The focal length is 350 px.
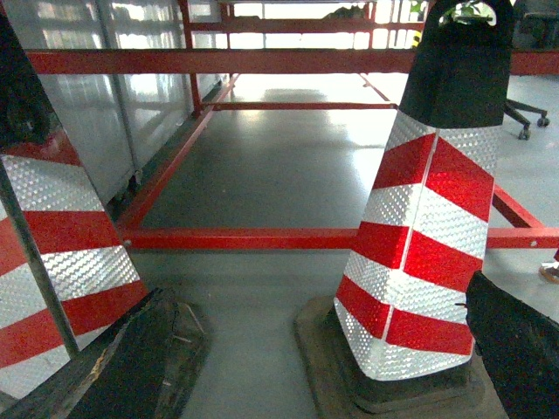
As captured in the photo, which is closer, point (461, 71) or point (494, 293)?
point (494, 293)

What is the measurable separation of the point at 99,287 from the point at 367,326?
408 mm

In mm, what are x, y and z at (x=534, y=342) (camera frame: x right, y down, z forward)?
(53, 27, 75)

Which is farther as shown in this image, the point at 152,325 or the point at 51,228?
the point at 51,228

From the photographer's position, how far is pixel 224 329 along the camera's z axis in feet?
2.54

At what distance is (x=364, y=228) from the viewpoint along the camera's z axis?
58.3 centimetres

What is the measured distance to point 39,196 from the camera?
1.359 ft

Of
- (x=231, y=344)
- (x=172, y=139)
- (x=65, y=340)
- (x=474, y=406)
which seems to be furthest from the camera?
(x=172, y=139)

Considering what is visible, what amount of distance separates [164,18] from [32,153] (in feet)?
4.63

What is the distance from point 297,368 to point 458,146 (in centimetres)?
50.5

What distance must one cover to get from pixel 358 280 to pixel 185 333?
0.35 m

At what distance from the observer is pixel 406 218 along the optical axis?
1.524 ft

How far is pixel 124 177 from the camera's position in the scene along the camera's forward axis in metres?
1.16

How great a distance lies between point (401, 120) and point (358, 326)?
0.34m

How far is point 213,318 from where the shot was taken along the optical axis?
80.1 cm

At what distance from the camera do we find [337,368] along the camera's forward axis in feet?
2.19

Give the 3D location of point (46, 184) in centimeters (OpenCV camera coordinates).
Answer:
(-29.0, -4.0, 42.4)

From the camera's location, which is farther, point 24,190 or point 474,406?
point 474,406

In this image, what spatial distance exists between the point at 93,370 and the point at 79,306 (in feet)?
1.56

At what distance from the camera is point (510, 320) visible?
3.27 inches

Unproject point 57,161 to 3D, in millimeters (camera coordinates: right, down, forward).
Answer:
(-287, -71, 437)

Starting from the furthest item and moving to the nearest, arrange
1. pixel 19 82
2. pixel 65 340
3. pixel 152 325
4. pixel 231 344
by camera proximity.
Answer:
pixel 231 344 > pixel 65 340 > pixel 19 82 > pixel 152 325

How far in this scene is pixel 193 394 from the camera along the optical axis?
645 mm
